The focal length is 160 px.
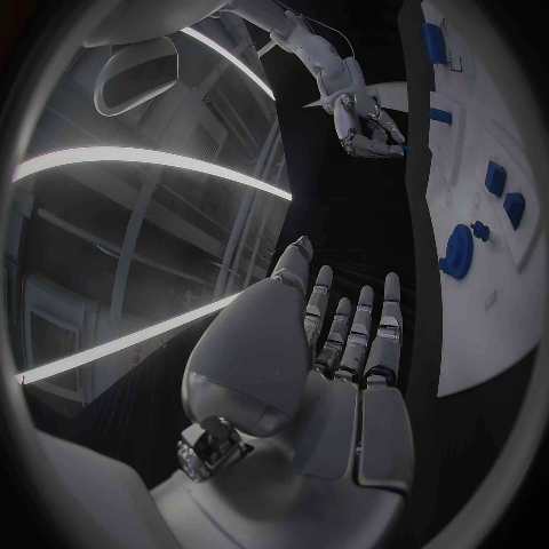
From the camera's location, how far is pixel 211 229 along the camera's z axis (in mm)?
2401

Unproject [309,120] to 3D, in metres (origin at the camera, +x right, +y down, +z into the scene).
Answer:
(0.270, -1.046, 1.068)

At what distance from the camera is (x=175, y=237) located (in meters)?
2.005

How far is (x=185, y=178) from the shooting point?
6.408ft

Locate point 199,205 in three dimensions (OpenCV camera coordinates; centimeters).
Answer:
(-121.4, -87.8, 219.5)

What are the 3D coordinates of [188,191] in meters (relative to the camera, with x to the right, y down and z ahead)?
(-1.341, -1.011, 2.021)

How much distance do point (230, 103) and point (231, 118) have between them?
0.258m

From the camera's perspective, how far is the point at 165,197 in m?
1.797

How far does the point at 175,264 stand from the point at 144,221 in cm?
68.8

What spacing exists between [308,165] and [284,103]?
57.1 cm

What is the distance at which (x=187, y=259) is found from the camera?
7.158 feet

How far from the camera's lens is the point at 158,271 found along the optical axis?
189.0 centimetres

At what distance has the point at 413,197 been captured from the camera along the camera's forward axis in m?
0.335

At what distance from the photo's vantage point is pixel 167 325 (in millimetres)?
1357

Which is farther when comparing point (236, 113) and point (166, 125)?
point (236, 113)

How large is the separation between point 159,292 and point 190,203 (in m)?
1.168

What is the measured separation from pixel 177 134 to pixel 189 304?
84.67 inches

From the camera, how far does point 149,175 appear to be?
1569 mm

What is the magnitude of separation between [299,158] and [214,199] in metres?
1.547
